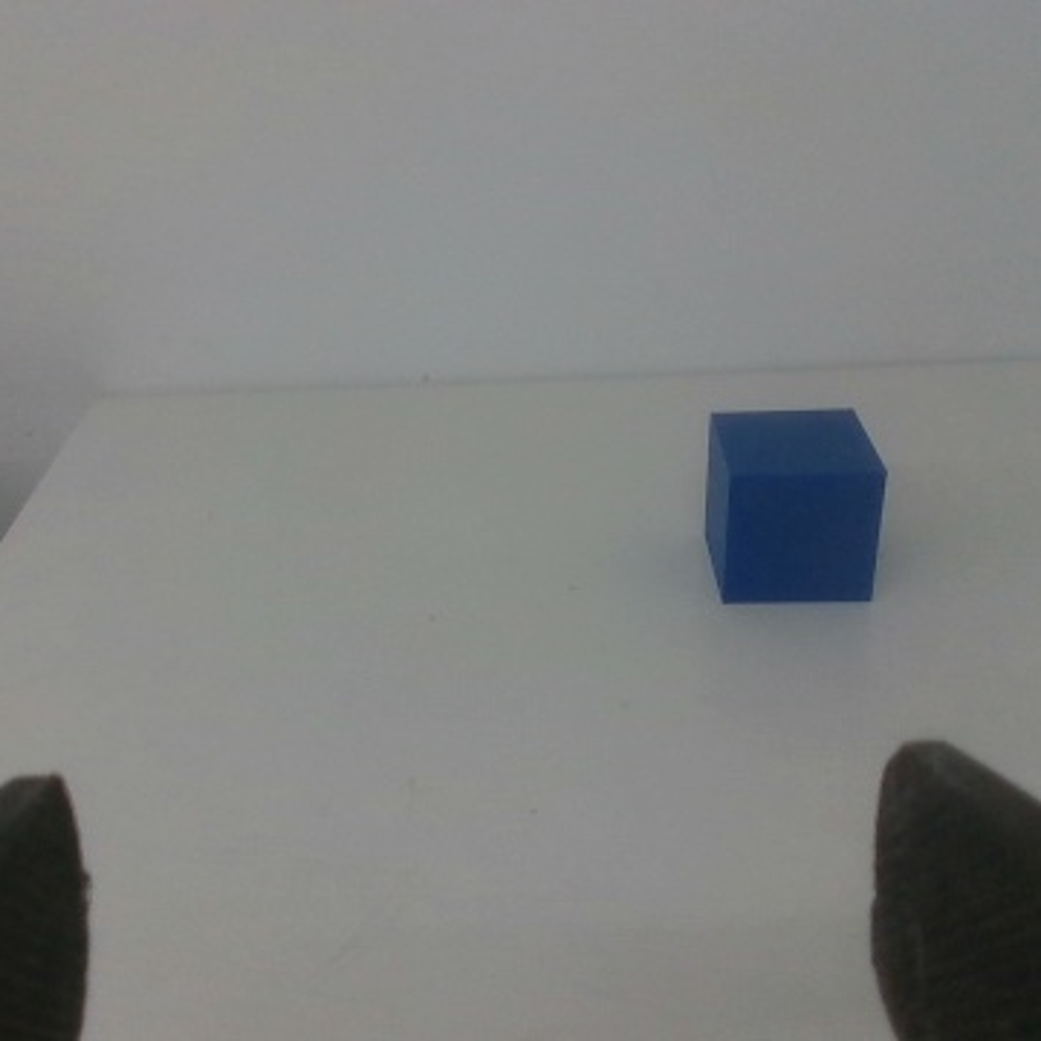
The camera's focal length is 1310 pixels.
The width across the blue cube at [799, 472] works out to 2.3 inches.
